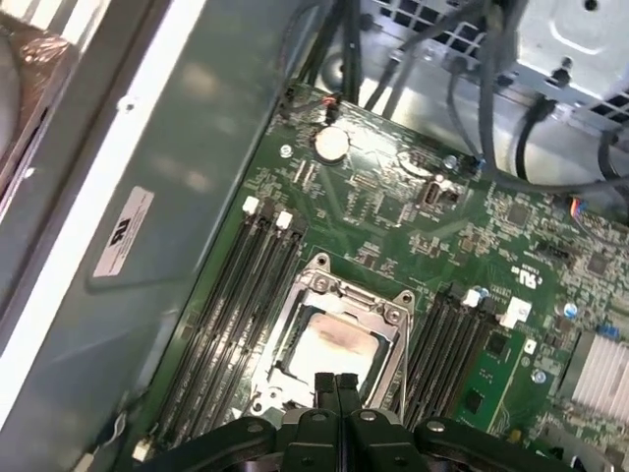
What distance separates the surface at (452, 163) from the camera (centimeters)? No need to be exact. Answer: 24 centimeters
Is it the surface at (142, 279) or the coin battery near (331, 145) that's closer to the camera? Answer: the surface at (142, 279)
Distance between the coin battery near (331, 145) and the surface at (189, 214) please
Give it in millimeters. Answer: 98 millimeters
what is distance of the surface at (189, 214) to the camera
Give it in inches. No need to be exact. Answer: 7 inches
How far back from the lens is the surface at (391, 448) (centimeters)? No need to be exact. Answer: 9 centimeters
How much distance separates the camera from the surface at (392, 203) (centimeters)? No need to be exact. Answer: 24 centimeters
